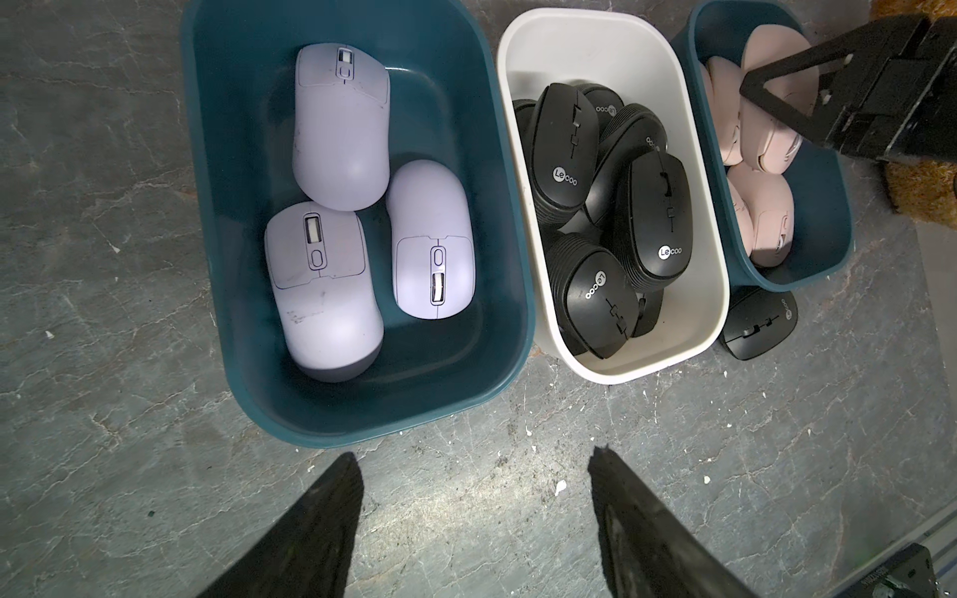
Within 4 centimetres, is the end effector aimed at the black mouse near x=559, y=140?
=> no
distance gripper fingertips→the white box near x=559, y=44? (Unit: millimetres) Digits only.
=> 285
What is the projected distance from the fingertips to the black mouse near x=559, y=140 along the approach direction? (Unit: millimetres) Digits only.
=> 186
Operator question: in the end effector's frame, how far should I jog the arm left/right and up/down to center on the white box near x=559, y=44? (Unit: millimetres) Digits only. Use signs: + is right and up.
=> (64, 127)
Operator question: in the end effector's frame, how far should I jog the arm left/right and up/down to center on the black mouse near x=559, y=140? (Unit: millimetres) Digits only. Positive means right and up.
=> (57, 67)
